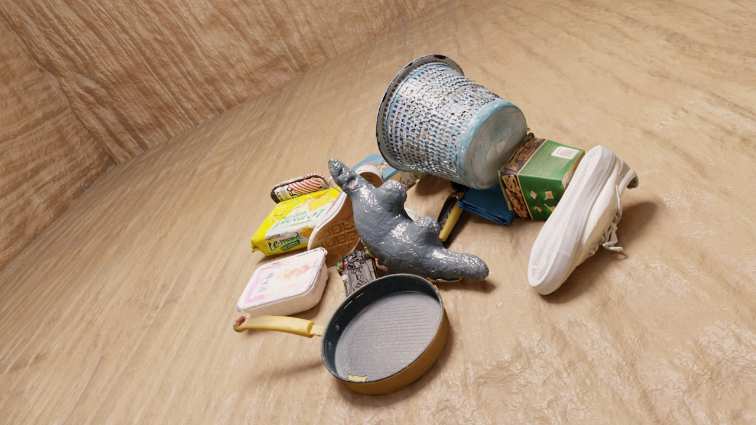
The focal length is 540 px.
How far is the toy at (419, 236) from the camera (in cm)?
92.5
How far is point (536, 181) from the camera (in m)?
0.832
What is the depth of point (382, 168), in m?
1.249
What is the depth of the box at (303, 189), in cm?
133.0
